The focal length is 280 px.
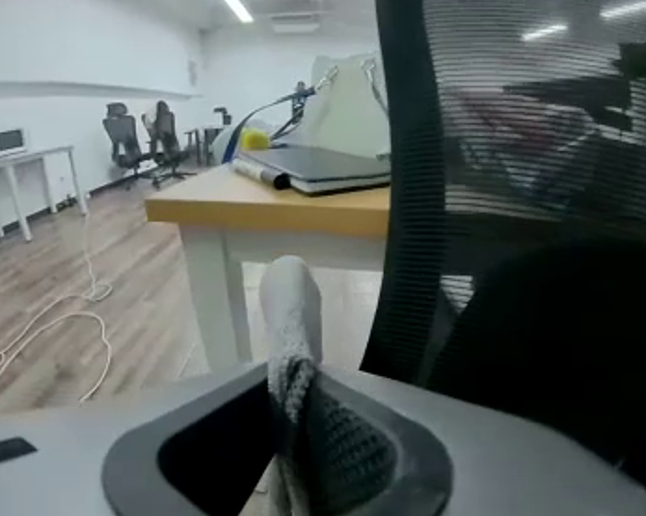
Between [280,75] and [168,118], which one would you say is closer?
[168,118]

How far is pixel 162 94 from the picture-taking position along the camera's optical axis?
12.688 feet

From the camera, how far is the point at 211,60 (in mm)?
4390

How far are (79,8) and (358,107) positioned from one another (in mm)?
4256

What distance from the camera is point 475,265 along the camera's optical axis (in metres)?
0.174

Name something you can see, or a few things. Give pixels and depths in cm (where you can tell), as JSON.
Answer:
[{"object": "mesh office chair", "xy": [587, 211]}, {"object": "wooden desk", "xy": [289, 207], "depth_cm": 22.8}]

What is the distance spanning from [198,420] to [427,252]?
16.5 centimetres

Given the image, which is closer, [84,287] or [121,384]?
[121,384]

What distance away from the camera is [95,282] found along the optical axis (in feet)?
4.381

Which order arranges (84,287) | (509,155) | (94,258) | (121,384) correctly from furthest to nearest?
(94,258), (84,287), (121,384), (509,155)

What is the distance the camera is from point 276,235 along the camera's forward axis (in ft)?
0.841

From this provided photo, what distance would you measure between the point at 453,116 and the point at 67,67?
13.385 ft

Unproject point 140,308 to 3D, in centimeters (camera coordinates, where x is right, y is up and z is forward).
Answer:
(-88.5, -26.8, 121.2)

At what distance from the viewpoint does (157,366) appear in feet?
3.065

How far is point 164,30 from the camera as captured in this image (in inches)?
135.13

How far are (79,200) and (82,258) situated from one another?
4.045 ft

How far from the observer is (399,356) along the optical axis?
0.669 feet

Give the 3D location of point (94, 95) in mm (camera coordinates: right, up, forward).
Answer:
(-2897, 2022, 2519)
